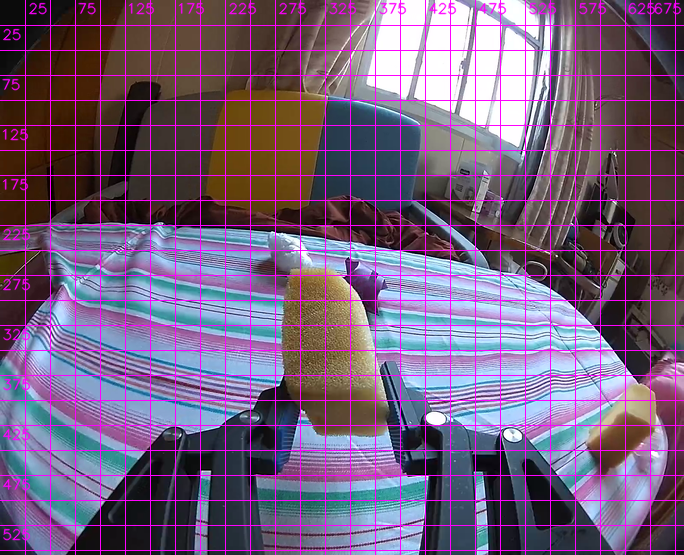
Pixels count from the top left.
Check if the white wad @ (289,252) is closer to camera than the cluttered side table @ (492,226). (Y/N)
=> Y
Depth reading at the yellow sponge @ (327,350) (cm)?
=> 9.4cm
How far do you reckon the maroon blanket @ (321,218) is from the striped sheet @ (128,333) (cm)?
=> 43.8cm
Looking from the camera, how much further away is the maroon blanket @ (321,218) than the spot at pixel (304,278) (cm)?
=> 41.2cm
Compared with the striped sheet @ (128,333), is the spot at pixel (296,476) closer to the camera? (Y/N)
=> Y
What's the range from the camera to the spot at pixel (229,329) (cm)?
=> 20.7cm
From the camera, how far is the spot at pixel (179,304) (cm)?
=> 21.3cm
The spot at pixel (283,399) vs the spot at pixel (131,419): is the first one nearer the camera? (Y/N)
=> Y
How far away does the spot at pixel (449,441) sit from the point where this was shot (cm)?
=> 6.5cm
